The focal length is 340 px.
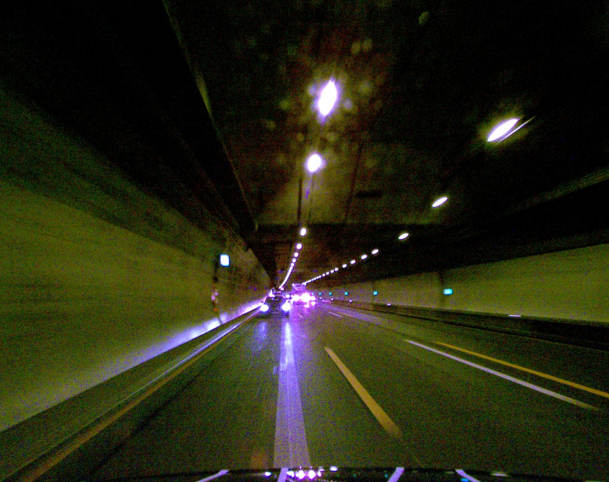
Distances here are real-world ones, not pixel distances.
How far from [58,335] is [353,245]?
23762 mm

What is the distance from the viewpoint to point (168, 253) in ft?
32.6

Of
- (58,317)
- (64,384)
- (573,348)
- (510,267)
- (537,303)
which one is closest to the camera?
(64,384)

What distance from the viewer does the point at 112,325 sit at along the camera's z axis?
21.7 ft

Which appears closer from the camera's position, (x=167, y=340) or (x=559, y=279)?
(x=167, y=340)

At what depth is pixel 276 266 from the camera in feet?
138

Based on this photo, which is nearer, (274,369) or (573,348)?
(274,369)

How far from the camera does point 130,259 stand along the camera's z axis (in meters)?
7.68

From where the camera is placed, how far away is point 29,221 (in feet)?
15.1

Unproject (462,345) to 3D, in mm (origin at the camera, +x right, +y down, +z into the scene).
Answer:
(4464, 2957, 9620)

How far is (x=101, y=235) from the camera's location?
6.40 meters

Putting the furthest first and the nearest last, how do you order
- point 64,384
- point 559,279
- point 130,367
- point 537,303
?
1. point 537,303
2. point 559,279
3. point 130,367
4. point 64,384

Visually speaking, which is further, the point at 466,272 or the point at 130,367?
the point at 466,272

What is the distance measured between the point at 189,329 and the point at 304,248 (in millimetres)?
17283

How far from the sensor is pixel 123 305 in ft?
23.8

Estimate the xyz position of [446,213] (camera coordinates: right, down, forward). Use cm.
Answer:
(740, -135, 1884)

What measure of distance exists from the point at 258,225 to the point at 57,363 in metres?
14.3

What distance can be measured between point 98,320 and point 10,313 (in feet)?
6.73

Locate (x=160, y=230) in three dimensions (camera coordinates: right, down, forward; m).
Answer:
(-3.82, -0.26, 8.95)

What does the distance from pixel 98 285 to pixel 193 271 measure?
21.9ft

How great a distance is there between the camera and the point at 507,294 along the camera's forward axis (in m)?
19.2

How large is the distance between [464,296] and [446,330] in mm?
11968

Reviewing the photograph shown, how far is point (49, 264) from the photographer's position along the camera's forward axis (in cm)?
502
